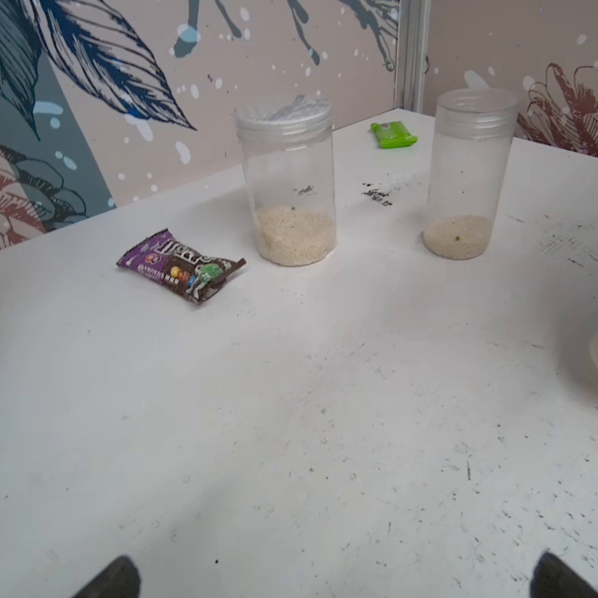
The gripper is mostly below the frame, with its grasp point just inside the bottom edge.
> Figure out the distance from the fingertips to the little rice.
31.2 centimetres
